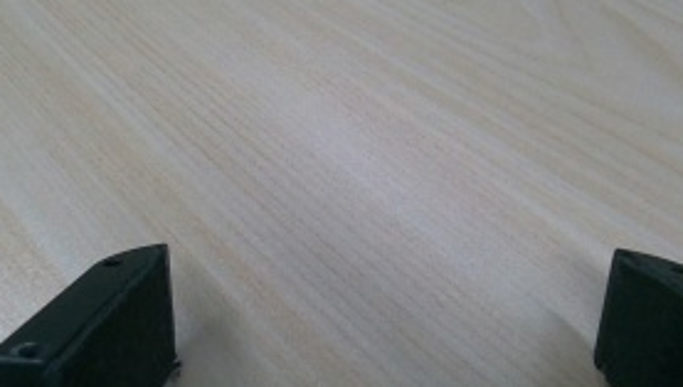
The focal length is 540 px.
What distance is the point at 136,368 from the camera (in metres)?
0.073

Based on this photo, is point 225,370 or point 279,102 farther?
point 279,102

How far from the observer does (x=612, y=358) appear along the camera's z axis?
90mm

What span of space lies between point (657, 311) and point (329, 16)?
113mm

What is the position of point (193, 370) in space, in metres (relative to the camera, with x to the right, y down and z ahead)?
(-0.027, 0.033, 0.096)

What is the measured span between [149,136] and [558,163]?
95mm

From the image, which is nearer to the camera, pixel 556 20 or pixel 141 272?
pixel 141 272

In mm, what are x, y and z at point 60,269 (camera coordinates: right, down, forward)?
(-57, 16, 107)

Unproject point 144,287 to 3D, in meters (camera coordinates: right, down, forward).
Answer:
(-0.028, 0.013, 0.075)

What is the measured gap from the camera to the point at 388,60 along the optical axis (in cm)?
14.2

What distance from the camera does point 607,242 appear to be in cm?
11.3

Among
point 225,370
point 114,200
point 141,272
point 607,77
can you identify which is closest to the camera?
point 141,272

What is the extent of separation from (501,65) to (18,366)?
0.126 m

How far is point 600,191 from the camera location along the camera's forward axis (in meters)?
0.120

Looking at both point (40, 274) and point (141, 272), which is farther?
point (40, 274)

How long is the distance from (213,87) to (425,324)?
78mm

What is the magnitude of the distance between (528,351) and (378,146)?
0.181 ft

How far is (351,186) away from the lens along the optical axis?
0.393 feet

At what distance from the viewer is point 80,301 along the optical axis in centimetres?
6.6

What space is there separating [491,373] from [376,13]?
101 millimetres

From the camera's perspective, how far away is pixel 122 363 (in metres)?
0.068

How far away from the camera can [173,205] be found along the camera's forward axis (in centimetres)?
11.6

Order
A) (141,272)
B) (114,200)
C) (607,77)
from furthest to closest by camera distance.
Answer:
(607,77) → (114,200) → (141,272)
